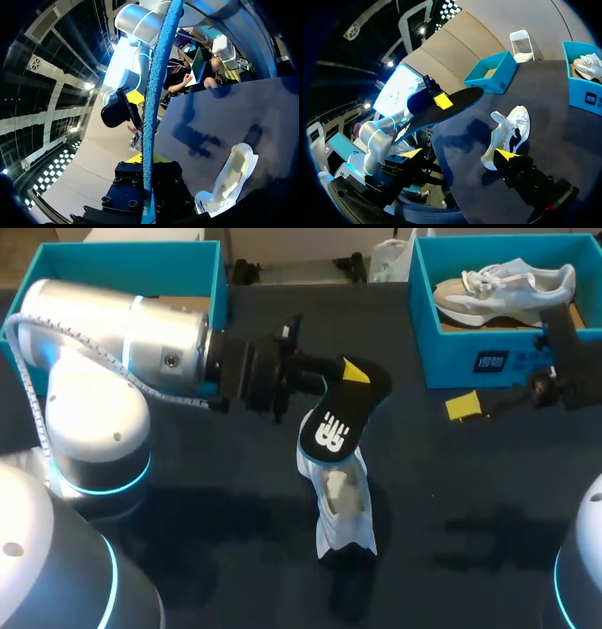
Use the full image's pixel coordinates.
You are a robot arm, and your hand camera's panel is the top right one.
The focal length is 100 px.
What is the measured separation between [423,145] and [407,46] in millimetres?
4955

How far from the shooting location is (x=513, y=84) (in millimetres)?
532

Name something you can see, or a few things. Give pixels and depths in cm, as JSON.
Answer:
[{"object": "insole", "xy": [443, 112], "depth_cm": 18.3}, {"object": "shoe", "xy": [508, 134], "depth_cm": 28.7}]

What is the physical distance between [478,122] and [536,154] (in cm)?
40.3

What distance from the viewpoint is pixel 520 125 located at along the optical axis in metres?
0.32

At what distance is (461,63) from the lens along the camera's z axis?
227.2cm

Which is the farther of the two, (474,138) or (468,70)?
(468,70)

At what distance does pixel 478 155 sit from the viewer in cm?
45.6

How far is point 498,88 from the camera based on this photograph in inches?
21.29

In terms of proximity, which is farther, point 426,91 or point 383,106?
point 383,106

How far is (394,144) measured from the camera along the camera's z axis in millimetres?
190

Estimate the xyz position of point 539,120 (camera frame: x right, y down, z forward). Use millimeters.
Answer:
(324, 24, 303)

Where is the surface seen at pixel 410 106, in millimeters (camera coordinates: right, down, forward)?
(-138, -23, 256)

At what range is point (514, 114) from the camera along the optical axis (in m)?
0.35

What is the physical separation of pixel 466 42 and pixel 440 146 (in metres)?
2.52

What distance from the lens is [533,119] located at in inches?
13.01

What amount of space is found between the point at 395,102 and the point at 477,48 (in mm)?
2372

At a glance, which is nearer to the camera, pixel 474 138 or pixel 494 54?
pixel 474 138
